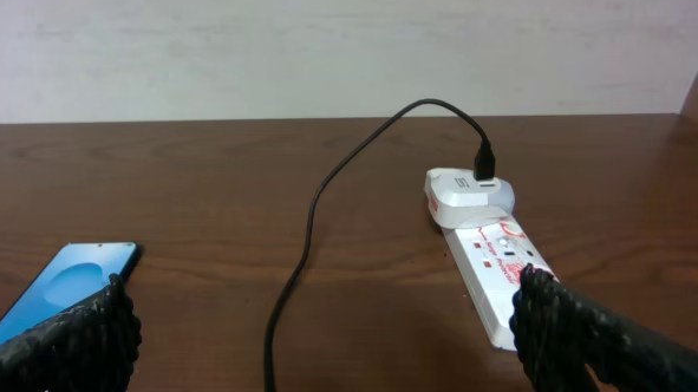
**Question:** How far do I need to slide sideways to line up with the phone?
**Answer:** 0.208 m left.

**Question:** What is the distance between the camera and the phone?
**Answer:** Roughly 0.322 m.

